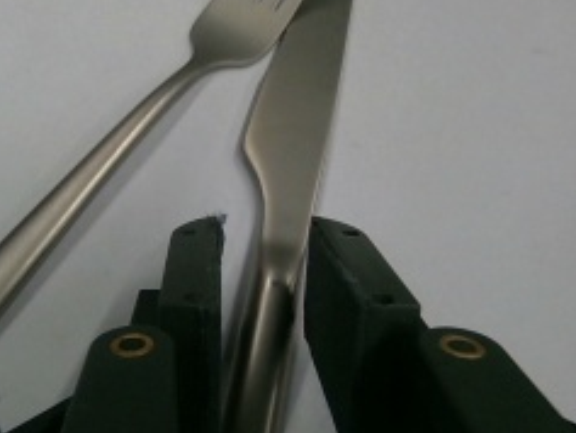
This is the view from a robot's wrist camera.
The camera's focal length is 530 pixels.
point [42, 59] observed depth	136 millimeters.
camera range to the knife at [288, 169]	132 millimeters.
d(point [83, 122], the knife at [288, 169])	53 millimeters.
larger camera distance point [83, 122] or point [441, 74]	Point [441, 74].
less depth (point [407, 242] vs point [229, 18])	Point [407, 242].
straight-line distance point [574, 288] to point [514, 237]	17 millimeters.
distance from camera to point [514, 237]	135 millimeters.
